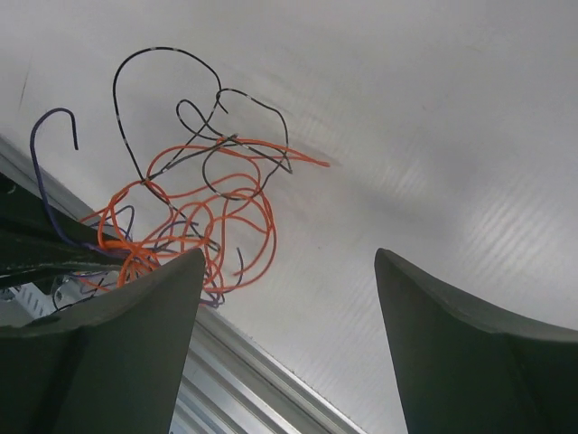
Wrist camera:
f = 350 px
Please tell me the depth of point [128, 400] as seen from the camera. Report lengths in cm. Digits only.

8.4

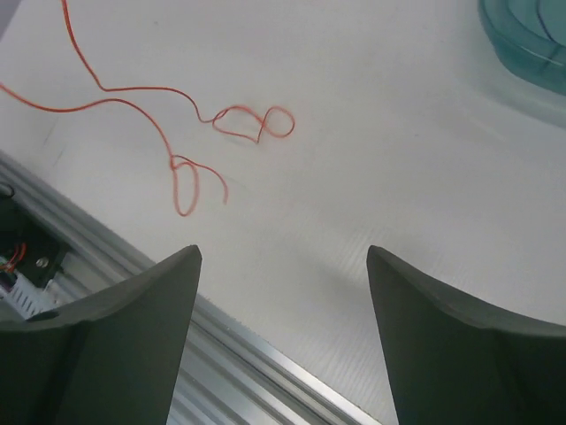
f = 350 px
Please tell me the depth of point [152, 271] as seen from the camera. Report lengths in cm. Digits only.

11.1

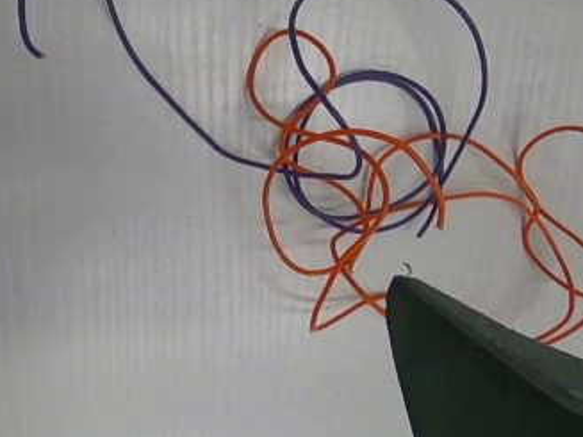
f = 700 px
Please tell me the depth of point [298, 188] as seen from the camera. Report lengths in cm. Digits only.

24.2

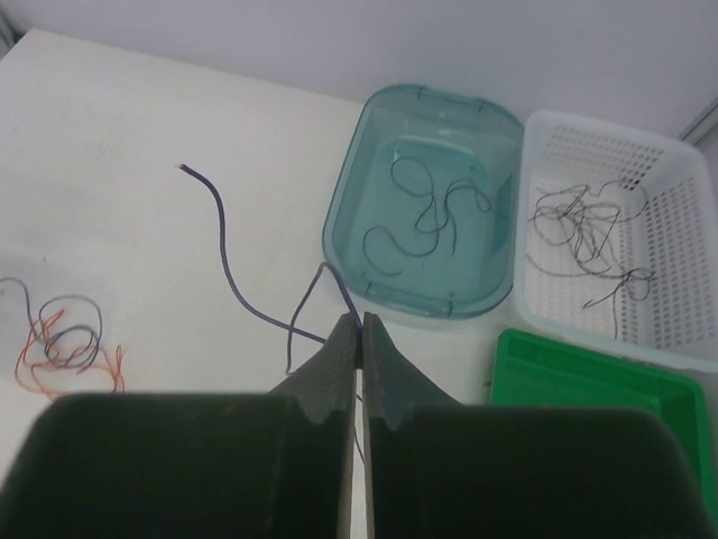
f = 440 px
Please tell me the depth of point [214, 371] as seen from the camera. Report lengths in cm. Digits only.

55.6

